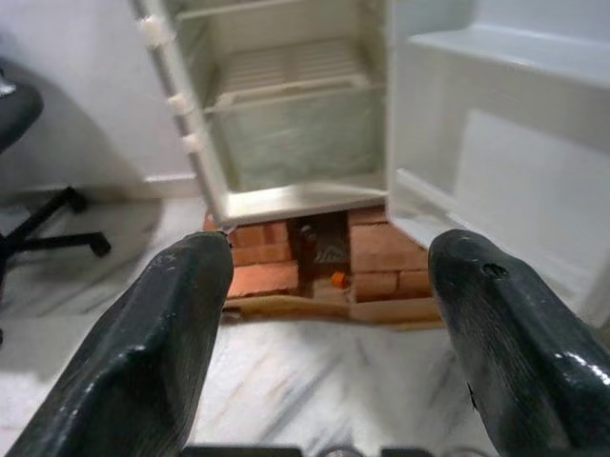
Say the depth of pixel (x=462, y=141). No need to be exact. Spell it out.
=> fifty-five centimetres
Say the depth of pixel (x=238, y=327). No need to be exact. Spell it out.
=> ninety-two centimetres
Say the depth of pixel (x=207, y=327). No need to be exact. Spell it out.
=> eight centimetres
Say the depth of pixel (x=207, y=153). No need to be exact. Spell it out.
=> seventy-nine centimetres
